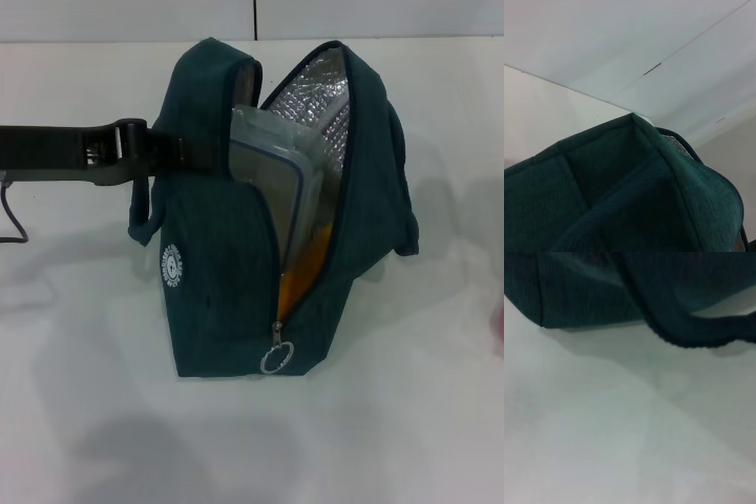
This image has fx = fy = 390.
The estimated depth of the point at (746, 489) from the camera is 23.6 cm.
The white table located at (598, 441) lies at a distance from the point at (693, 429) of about 6.2 cm.
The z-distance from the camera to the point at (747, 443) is 24.2 cm.
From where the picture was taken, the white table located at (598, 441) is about 25.5 cm away.
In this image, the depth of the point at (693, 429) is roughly 24.8 cm.
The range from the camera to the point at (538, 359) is 27.5 cm.
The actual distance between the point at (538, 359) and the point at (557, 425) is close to 4.9 cm.
